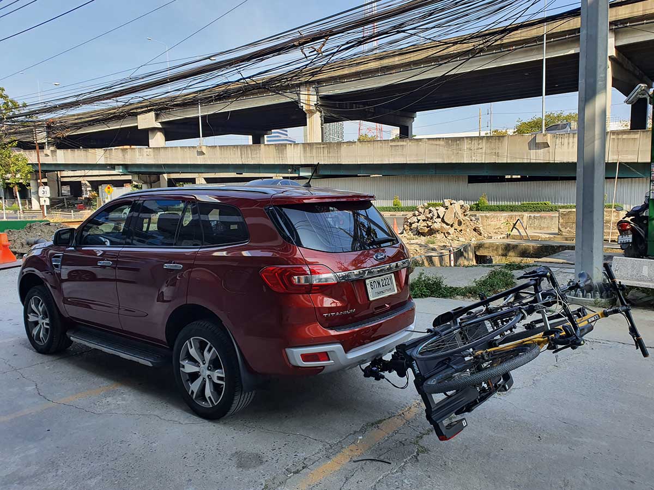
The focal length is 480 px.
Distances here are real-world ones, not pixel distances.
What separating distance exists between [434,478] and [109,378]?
3399 mm

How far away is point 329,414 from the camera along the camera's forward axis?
13.0 ft

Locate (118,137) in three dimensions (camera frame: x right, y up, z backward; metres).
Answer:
(-28.57, 14.75, -65.94)

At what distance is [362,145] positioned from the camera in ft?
117

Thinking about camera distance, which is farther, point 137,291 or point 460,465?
point 137,291

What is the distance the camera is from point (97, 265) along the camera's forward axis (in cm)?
469

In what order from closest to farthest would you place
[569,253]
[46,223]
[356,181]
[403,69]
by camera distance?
[569,253] < [46,223] < [403,69] < [356,181]

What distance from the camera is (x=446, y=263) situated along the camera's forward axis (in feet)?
47.3

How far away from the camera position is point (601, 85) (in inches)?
279

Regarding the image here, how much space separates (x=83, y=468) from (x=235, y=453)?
99 centimetres

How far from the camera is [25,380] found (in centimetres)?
477

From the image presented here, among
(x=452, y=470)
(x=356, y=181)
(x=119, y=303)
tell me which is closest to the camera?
(x=452, y=470)

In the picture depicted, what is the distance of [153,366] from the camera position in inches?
160

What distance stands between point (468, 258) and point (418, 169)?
19.6 meters

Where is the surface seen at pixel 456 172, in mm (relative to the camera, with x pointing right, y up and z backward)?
(9090, 5071, -33781)

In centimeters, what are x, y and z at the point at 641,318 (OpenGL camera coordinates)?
(435, -101, -664)

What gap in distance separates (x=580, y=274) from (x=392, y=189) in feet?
115

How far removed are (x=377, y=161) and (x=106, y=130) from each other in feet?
126

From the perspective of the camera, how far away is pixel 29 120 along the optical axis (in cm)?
3378

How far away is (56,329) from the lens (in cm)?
533

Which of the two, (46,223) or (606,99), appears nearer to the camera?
(606,99)

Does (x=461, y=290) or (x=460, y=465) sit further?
(x=461, y=290)

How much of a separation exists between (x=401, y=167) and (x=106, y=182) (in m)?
57.4
